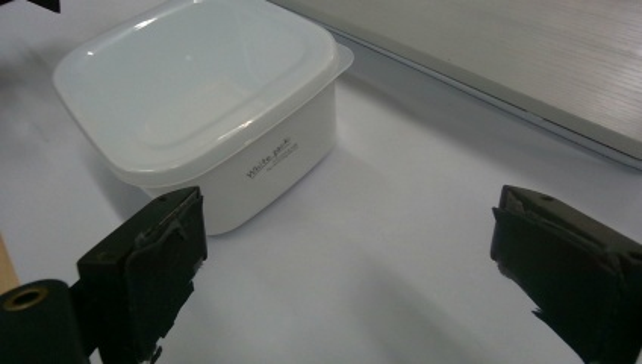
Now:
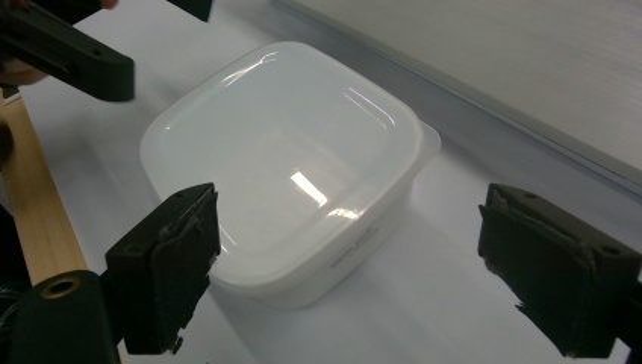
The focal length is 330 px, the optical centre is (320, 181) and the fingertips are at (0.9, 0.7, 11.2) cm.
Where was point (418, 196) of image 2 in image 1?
[345, 132]
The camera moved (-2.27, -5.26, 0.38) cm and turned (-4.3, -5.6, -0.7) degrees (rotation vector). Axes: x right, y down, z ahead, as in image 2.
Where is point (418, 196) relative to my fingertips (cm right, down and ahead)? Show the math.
Match in image 1: (345, 132)
Lens distortion: small
Corrected for the turn = (345, 132) rotated by (4.3, 5.6, 0.7) degrees = (379, 106)
Shift in y = 106 − 196 = -90 px
Pixels from centre = 106 − 181 = -75 px
Depth = (focal length × move down − pixels from centre × move ahead) ÷ shift = (330 × (-5.26) − (-75) × 0.38) ÷ (-90) = (-1735.8 − (-28.5)) ÷ (-90) = -1707.3 ÷ (-90) = 19.0 cm
Right of the camera = (x − centre x) × depth ÷ focal length = (418 − 320) × 19.0 ÷ 330 = 5.6 cm
Down from the camera = (y − centre y) × depth ÷ focal length = (196 − 181) × 19.0 ÷ 330 = 0.9 cm
Offset = (right, down, depth) − fingertips = (5.6, 0.9, 19.0) − (0.9, 0.7, 11.2) = (4.7, 0.2, 7.8) cm
Is that point where the fingertips would close? no
